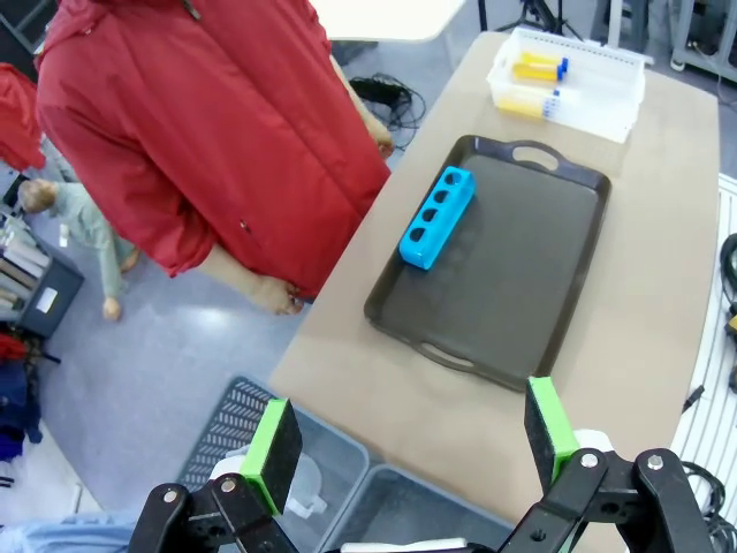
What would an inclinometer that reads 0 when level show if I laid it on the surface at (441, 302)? 1 deg
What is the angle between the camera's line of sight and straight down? 30 deg
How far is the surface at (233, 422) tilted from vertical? 2 deg
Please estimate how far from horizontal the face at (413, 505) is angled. 1 deg
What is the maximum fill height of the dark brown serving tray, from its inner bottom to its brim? 0.9 inches
